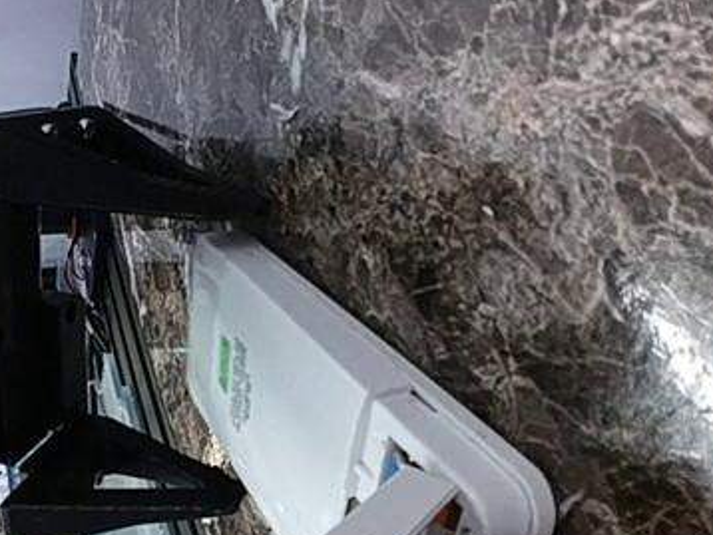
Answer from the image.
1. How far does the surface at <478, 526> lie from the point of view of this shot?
roughly 92 mm
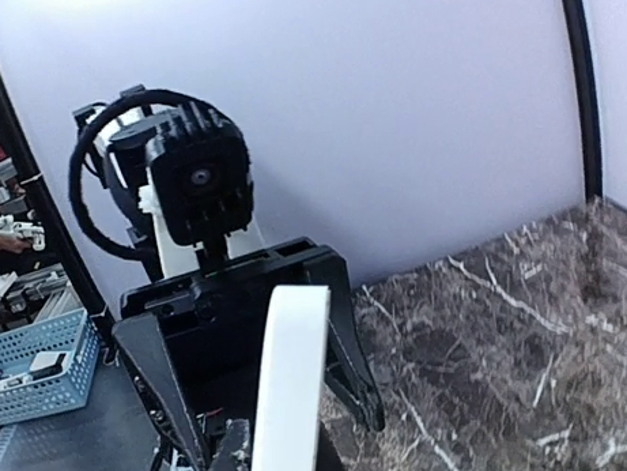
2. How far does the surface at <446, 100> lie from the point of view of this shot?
roughly 760 mm
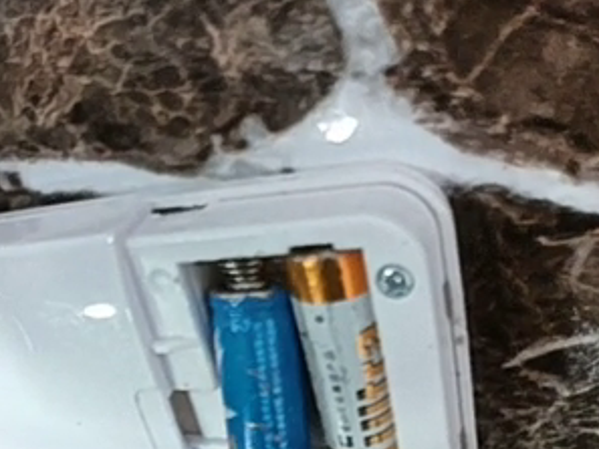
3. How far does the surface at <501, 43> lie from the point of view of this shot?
roughly 69 mm
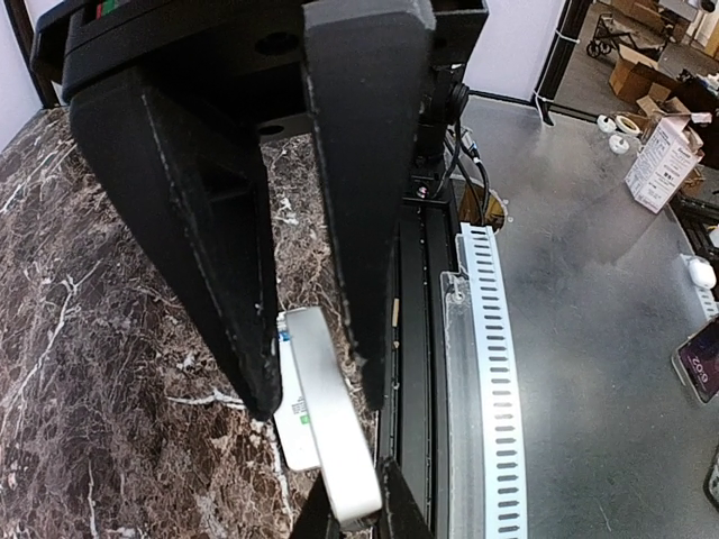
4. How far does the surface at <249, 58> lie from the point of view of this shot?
roughly 63 mm
